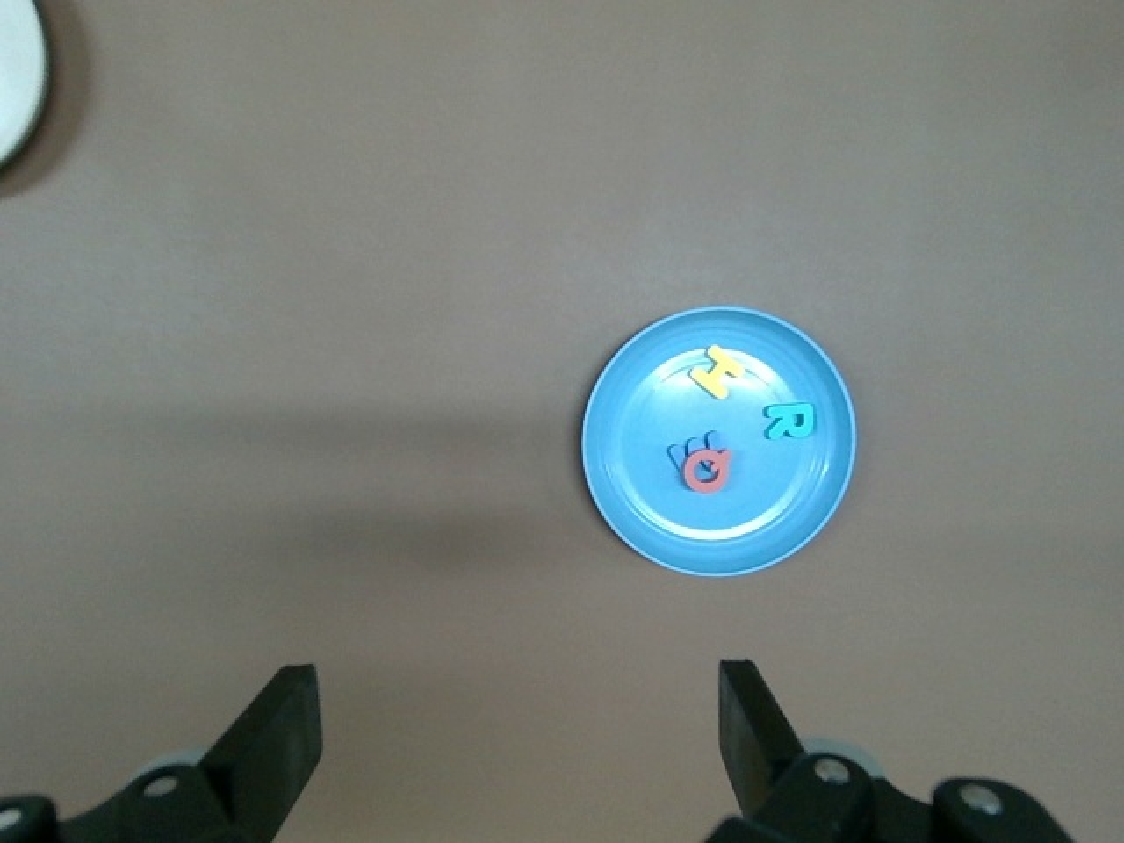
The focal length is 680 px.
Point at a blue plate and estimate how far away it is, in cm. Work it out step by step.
Position in the image: (720, 429)
Edges: (583, 441), (856, 441)
Span in the image = 856 - 583 = 273 px
Actual span: about 19.7 cm
Depth = focal length * actual span / span in the image = 680 * 19.7 / 273 = 49.1 cm
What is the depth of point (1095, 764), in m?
0.54
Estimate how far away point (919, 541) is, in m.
0.52
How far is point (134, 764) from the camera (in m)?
0.55
